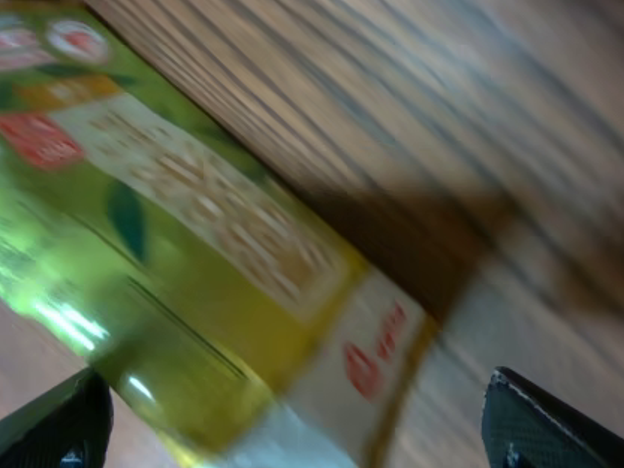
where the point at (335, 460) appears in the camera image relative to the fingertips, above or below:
Below.
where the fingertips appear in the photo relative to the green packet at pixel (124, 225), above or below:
Below.
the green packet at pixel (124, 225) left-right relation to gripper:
Left.
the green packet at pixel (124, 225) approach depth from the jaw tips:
9 mm.
